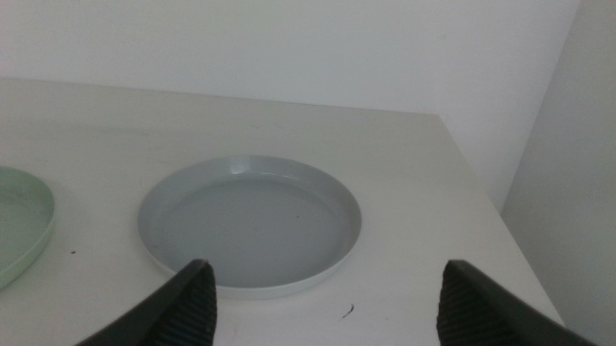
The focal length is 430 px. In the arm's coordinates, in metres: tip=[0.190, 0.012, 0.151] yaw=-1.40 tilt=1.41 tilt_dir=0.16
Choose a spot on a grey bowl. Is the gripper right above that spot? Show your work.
Grey bowl: pixel (249, 221)
Where the gripper would land: below the image
Gap right in the image ≈ -0.049 m
Gap up in the image ≈ 0.233 m
Image right, in the arm's axes = (cos(yaw), sin(yaw)) = (cos(-1.40), sin(-1.40)) = (0.170, -0.985)
Image up, in the arm's axes = (-sin(yaw), cos(yaw)) = (0.985, 0.170)
Move = gap right × image right + gap up × image up = -0.049 × (0.170, -0.985) + 0.233 × (0.985, 0.170) = (0.221, 0.088) m
Target = tip + move = (0.190, 0.012) + (0.221, 0.088) = (0.411, 0.100) m
Distance to move = √(0.221² + 0.088²) = 0.238 m
Lined up (within 0.02 m)? 0.238 ≥ 0.02, so no
